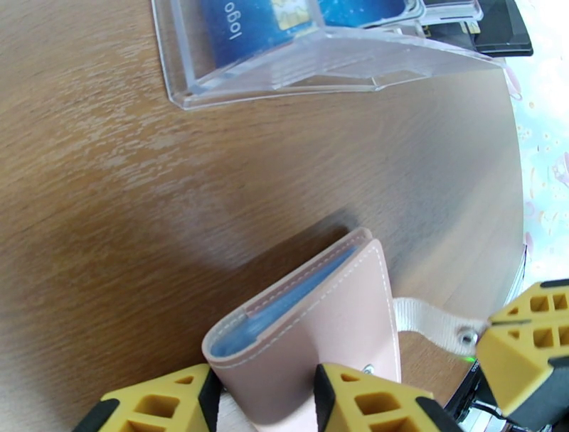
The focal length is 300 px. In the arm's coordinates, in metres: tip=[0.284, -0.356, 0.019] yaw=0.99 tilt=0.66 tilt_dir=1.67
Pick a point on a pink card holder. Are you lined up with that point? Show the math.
Pink card holder: pixel (328, 312)
Going straight down, the gripper lands at: (278, 370)
Gap right in the picture ≈ 0.014 m
Gap up in the picture ≈ 0.020 m
Picture right, in the arm's axes = (cos(yaw), sin(yaw)) = (cos(0.99), sin(0.99)) = (0.549, 0.836)
Picture up, in the arm's axes = (-sin(yaw), cos(yaw)) = (-0.836, 0.549)
Move = gap right × picture right + gap up × picture up = 0.014 × (0.549, 0.836) + 0.020 × (-0.836, 0.549) = (-0.009, 0.023) m
Goal = tip + move = (0.284, -0.356) + (-0.009, 0.023) = (0.275, -0.333) m
Distance to move = √((-0.009)² + 0.023²) = 0.025 m
Lined up (within 0.02 m)? 0.025 ≥ 0.02, so no
